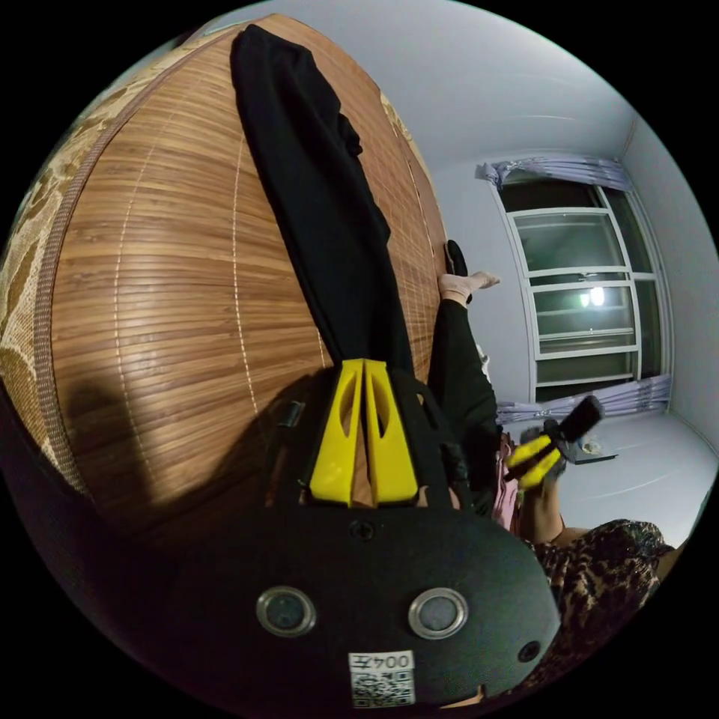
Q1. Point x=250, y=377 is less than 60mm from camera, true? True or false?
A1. False.

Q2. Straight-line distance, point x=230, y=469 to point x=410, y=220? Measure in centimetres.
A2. I get 74.5cm.

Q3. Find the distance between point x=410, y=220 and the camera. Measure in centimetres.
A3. 57.2cm.

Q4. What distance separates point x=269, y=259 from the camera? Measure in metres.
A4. Point x=269, y=259 sits about 0.157m away.

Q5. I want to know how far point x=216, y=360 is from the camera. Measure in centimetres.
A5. I'd estimate 11.9cm.

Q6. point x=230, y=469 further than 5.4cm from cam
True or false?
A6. True.

